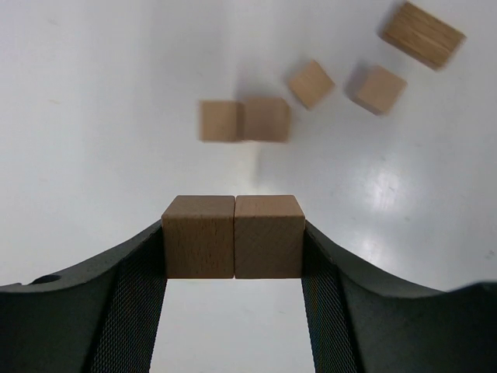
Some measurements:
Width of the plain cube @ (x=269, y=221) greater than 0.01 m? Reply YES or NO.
YES
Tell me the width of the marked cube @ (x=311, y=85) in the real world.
0.030 m
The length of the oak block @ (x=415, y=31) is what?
0.059 m
